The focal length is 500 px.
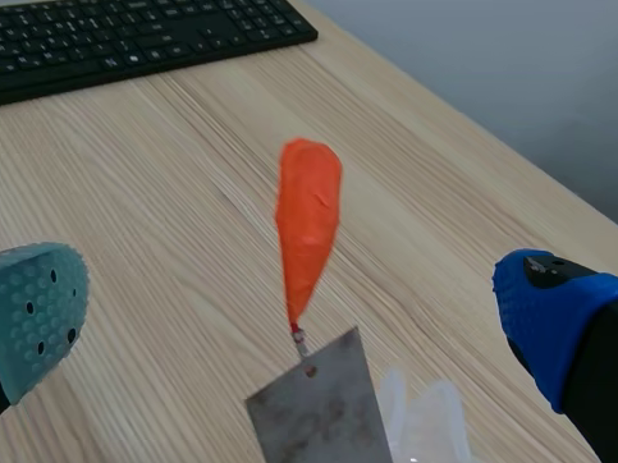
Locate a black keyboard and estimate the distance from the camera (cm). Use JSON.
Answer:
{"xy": [99, 31], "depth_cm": 45.1}

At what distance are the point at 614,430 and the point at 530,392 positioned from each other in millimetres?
232

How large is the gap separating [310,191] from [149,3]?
442 millimetres

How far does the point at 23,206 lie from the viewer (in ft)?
1.071

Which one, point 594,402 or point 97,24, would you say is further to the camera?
point 97,24

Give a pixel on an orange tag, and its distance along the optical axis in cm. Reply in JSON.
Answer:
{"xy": [306, 225], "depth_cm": 13.7}

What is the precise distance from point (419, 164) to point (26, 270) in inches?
14.17

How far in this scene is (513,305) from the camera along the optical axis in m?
0.103

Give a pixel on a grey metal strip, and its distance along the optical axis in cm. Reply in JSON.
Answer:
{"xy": [333, 462], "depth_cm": 15.1}

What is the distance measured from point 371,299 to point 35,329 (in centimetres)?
23.9

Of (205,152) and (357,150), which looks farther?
(357,150)

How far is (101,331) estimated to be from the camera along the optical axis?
0.275 metres

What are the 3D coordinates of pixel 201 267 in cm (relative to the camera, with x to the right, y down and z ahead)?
(-6.6, 2.3, 31.4)

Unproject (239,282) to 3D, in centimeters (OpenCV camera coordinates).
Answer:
(-4.2, 3.1, 31.0)

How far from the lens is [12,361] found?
90 mm

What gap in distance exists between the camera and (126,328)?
278 millimetres

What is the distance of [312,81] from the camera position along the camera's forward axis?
0.478 meters

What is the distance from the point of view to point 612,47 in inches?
25.60

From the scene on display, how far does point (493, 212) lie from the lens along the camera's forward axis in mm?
389
